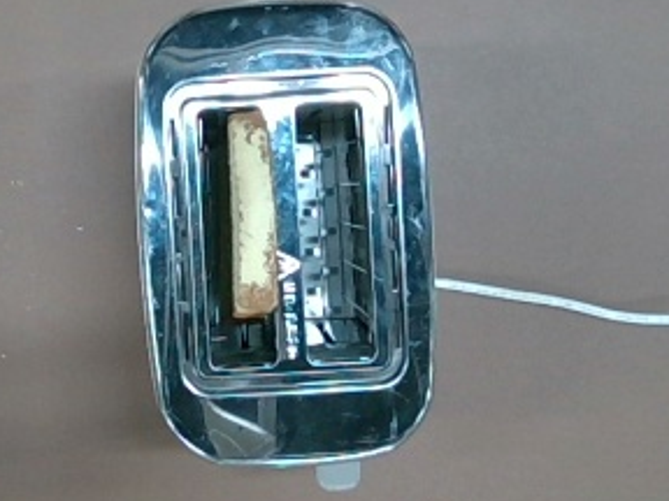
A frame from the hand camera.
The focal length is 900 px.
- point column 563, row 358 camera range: 68 cm
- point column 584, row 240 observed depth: 68 cm
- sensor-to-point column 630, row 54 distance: 67 cm
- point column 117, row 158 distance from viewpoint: 64 cm
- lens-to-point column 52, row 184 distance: 64 cm
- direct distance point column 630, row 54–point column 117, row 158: 38 cm
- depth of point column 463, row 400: 68 cm
